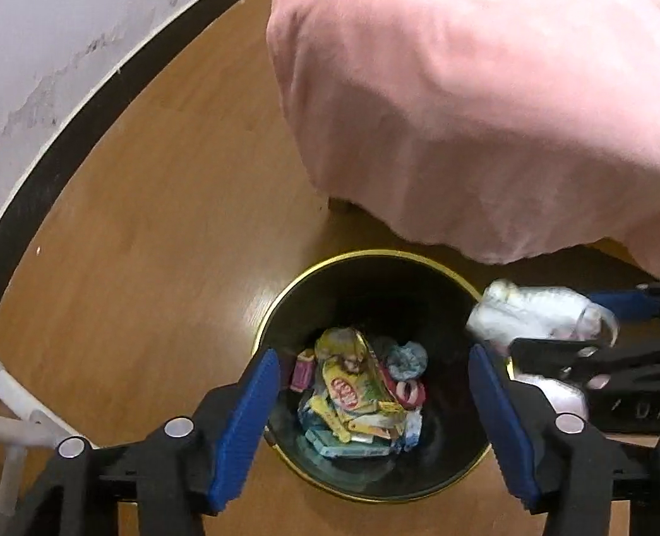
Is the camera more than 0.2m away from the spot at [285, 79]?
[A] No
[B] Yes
[B]
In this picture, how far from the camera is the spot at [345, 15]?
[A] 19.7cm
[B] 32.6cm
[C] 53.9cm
[B]
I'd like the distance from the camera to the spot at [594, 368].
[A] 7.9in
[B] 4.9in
[B]
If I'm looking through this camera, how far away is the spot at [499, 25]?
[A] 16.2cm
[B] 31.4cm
[B]
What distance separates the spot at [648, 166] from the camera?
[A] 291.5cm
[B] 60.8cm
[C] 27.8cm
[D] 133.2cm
[C]
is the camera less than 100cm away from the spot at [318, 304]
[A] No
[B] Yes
[B]
